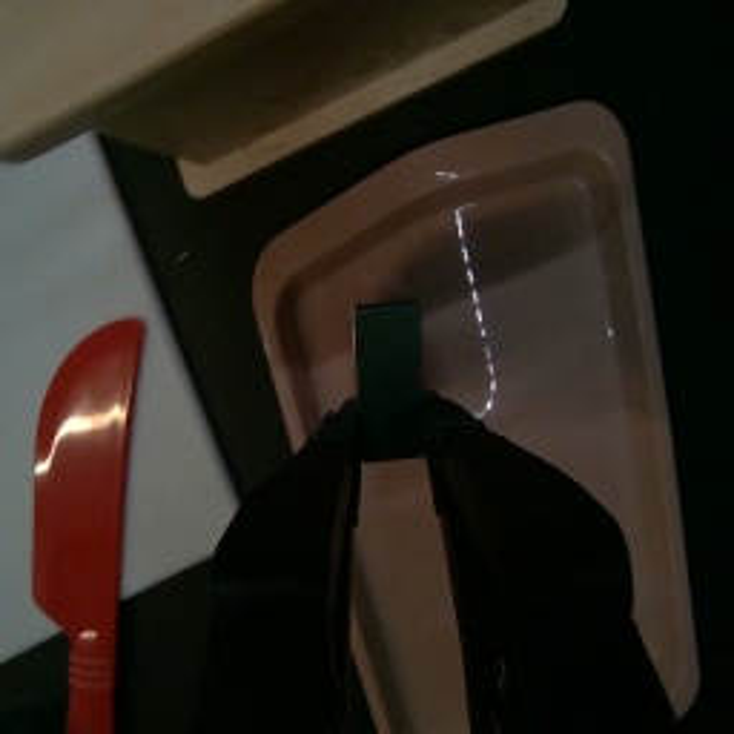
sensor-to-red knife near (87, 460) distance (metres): 0.192
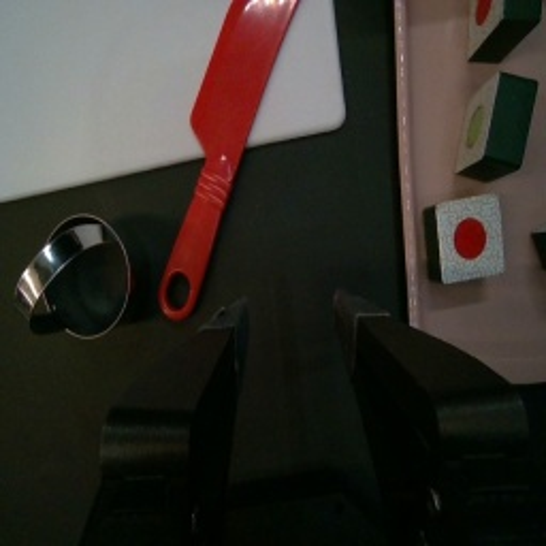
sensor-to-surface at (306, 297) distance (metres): 0.221
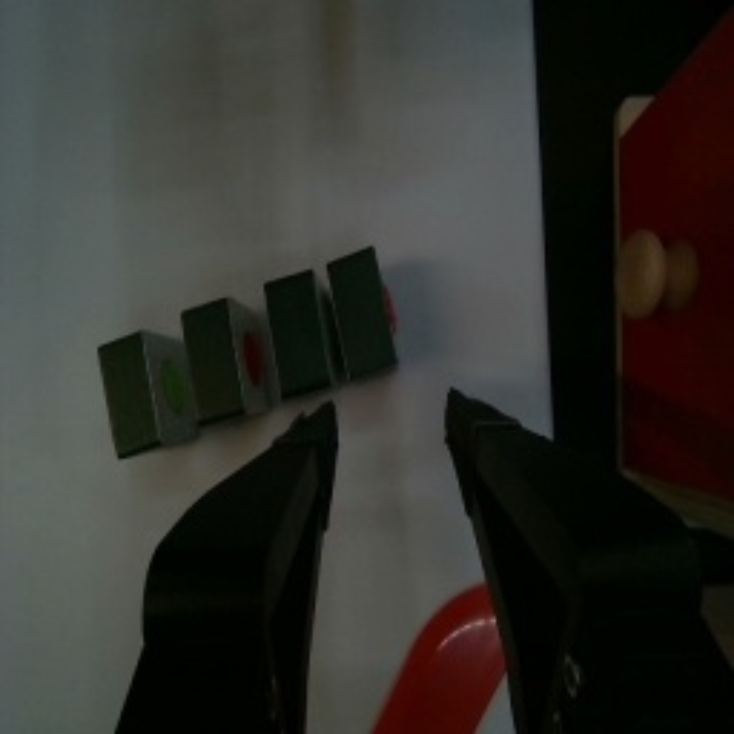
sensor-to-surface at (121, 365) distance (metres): 0.183
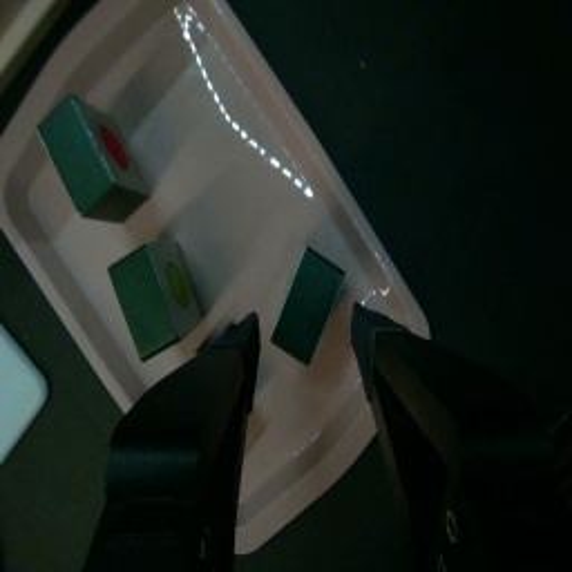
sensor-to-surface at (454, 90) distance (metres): 0.182
